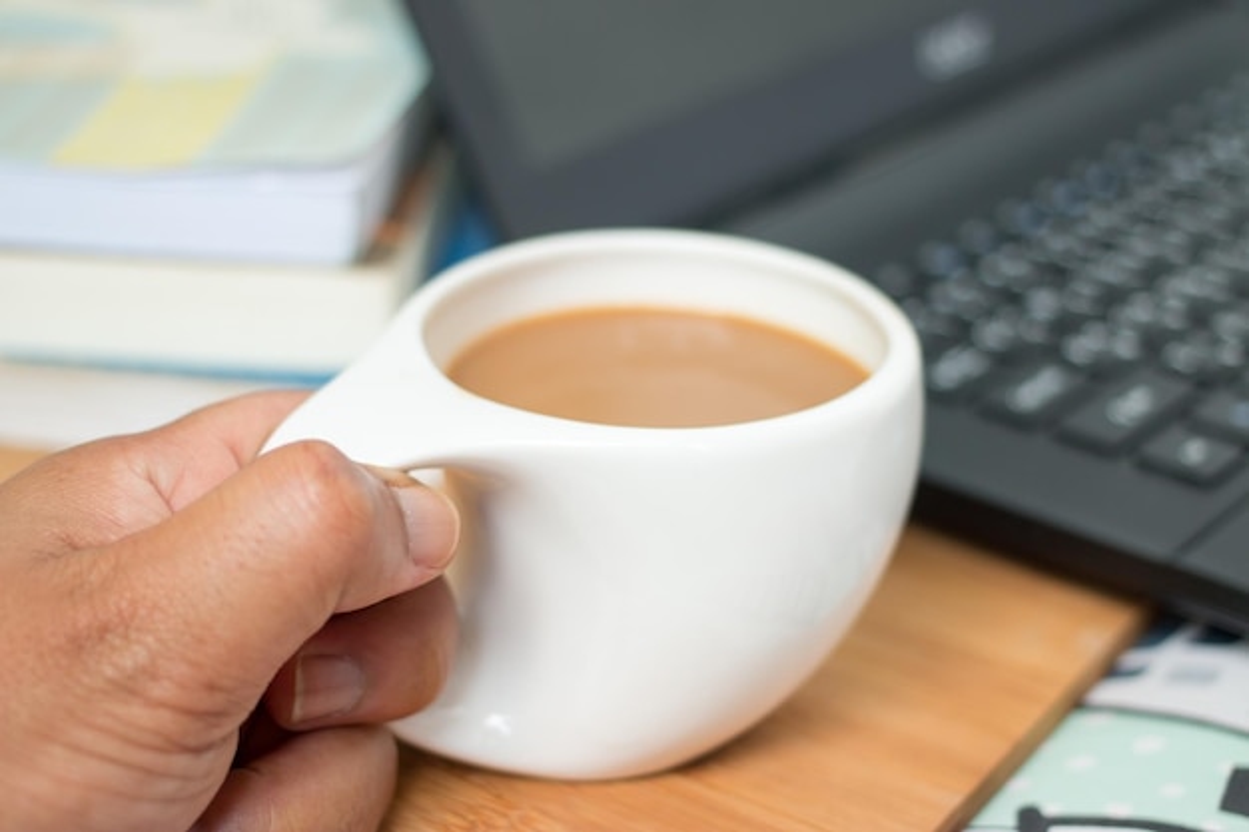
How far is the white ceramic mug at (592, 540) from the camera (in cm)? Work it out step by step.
Edges: (264, 446), (920, 446)
True size ≈ 10.4 cm
Size in the image = 920 - 264 = 656 px
Focal length ≈ 2800 px
Distance from the camera = focal length * true size / size in the image = 2800 * 10.4 / 656 = 44.4 cm
